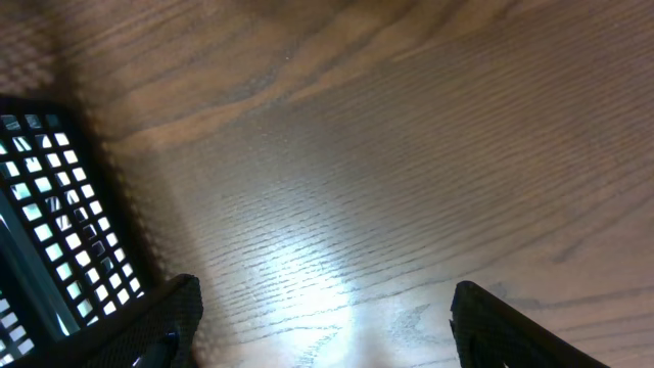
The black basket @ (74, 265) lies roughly 17.4 centimetres from the fingertips.
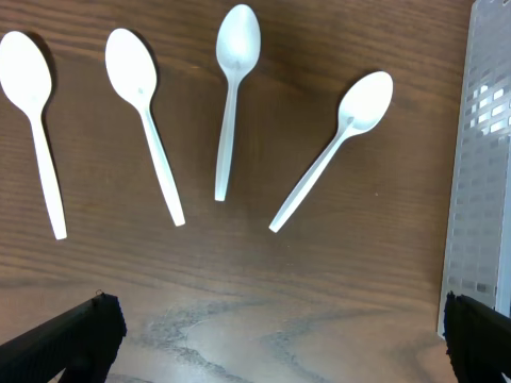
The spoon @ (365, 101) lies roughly 25.0 centimetres from the fingertips.
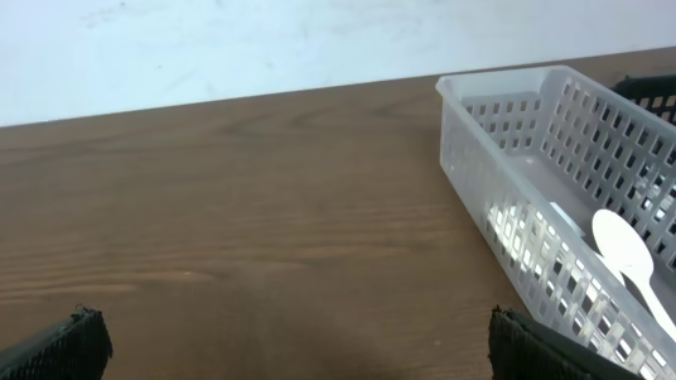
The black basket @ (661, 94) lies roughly 43.4 centimetres from the fingertips.
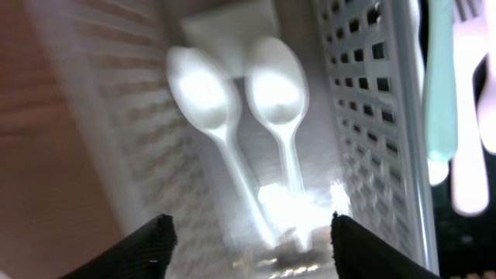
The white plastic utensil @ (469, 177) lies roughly 18.5 centimetres from the fingertips.
